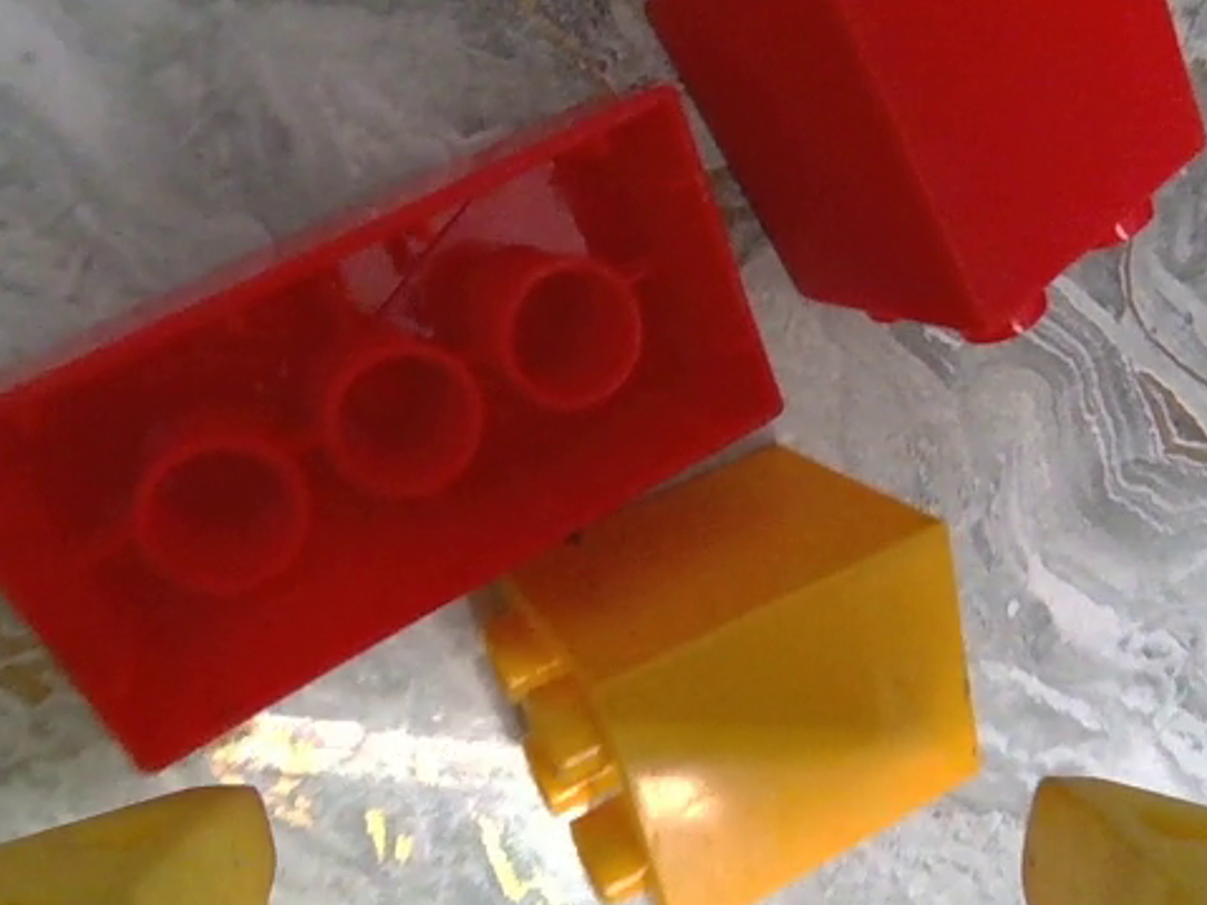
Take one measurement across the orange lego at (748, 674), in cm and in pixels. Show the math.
Actual size ~ 5.2 cm
Edge pixels: (540, 789), (954, 562)
Apparent size = sqrt((954 - 540)**2 + (789 - 562)**2) = 472 px
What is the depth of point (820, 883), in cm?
14.7
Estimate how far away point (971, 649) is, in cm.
14.6
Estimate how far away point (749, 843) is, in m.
0.10
